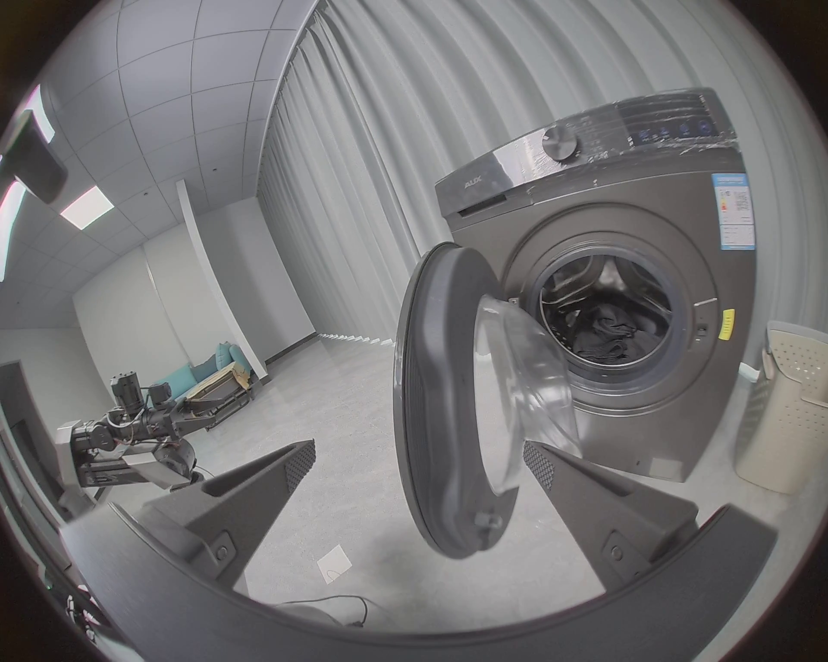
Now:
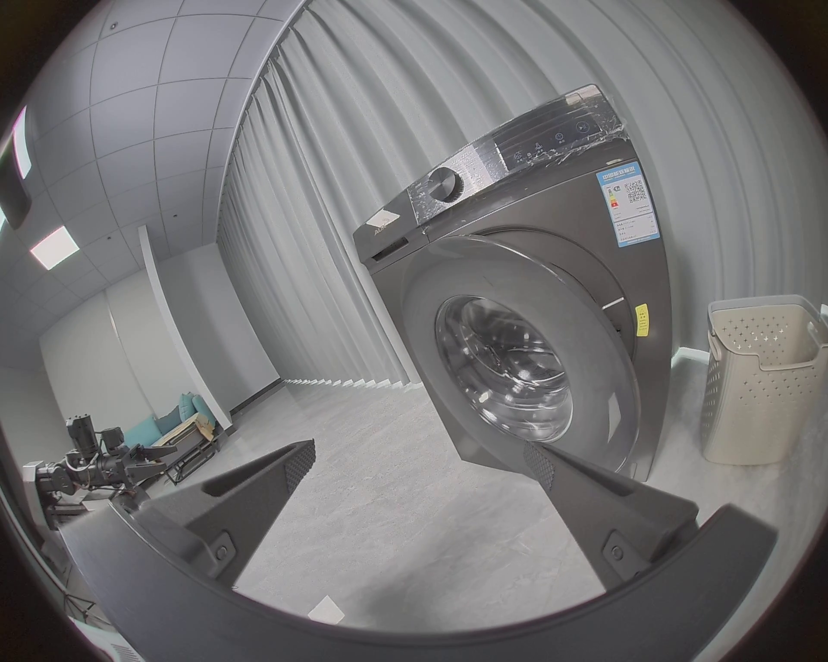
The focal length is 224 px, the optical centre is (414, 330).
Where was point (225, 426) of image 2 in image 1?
[261, 375]
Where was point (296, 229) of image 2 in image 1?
[346, 183]
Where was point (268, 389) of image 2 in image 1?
[303, 342]
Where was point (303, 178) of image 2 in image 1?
[357, 129]
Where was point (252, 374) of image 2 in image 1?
[288, 326]
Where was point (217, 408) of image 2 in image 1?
[254, 358]
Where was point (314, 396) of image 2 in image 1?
[350, 352]
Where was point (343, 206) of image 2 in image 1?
[401, 160]
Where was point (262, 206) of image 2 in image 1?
[309, 159]
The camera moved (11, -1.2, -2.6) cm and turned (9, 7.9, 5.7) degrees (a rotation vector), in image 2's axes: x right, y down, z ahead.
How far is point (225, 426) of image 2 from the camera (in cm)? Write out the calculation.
Same point in image 1: (261, 375)
Lens distortion: too large to triangulate
Depth by eye: about 208.2 cm
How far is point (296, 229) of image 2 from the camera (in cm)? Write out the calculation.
Same point in image 1: (346, 183)
Lens distortion: too large to triangulate
Depth by eye: about 148.8 cm
